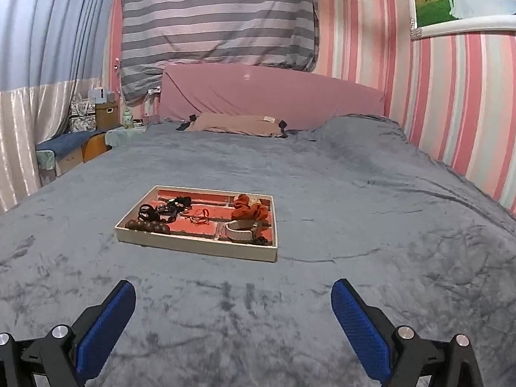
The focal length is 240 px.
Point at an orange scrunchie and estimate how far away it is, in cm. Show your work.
Position in the image: (242, 212)
Endpoints: (234, 206), (266, 207)
Size in pixels = √((266 - 234)² + (207 - 206)²) = 32 px
Physical size ≈ 7.4 cm
Distance = focal length · physical size / size in pixels = 240 · 7.4 / 32 = 55.5 cm
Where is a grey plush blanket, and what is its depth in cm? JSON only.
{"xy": [234, 367], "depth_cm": 25.7}
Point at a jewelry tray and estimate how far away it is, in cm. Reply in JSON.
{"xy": [219, 245], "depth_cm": 44.3}
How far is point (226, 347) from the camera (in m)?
0.283
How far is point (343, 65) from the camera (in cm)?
165.8
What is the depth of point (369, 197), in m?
0.731
